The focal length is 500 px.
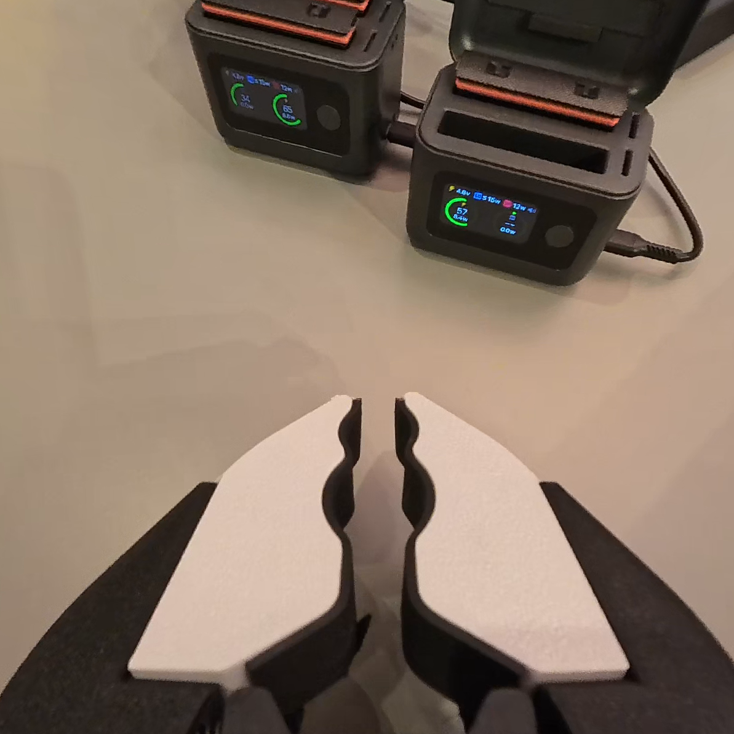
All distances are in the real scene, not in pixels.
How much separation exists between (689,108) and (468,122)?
15.1 centimetres

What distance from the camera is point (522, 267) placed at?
0.658 feet

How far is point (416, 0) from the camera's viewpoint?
0.973ft

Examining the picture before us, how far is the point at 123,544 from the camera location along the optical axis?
6.16 inches

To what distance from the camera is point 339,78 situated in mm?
194

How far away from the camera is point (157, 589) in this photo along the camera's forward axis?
0.071 meters

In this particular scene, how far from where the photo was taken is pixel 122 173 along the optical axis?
0.235 m

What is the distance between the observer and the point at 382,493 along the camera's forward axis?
165mm

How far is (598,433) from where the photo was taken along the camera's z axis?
6.92 inches

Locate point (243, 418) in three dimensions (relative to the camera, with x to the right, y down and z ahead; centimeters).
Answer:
(-4.4, 2.0, 17.9)

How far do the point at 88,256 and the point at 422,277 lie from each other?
0.447 feet

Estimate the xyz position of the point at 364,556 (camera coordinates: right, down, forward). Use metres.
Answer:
(-0.001, 0.063, 0.155)

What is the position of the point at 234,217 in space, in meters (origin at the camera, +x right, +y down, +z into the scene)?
(-0.056, -0.061, 0.223)

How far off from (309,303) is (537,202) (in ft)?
0.296

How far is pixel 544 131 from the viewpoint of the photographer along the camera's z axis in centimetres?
17.5
